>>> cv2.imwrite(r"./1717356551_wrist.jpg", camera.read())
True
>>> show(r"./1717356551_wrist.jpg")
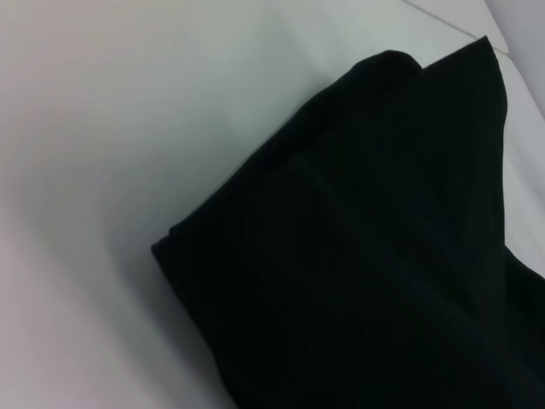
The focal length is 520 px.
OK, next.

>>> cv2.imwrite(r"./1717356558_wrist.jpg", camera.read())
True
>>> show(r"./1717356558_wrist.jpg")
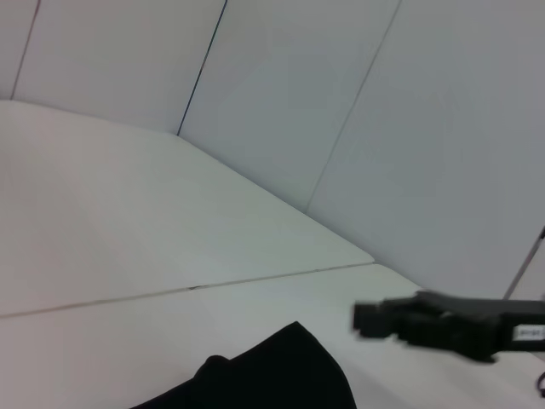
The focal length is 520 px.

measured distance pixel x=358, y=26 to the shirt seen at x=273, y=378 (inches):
31.0
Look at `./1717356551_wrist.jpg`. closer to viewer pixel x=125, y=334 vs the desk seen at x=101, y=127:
pixel x=125, y=334
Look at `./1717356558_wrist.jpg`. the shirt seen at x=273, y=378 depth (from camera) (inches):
16.2
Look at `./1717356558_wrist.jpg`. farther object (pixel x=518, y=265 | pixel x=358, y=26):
pixel x=358, y=26
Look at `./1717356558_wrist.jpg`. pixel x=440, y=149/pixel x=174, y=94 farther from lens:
pixel x=174, y=94
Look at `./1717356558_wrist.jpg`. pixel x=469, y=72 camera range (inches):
34.6
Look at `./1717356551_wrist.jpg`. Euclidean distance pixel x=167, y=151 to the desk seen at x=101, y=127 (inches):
1.1
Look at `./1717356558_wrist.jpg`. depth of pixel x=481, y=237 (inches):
33.4
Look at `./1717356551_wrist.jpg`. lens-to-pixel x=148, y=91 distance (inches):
8.8
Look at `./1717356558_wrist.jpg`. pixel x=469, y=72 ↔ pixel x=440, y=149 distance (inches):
5.3
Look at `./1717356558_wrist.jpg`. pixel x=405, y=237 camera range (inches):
36.5
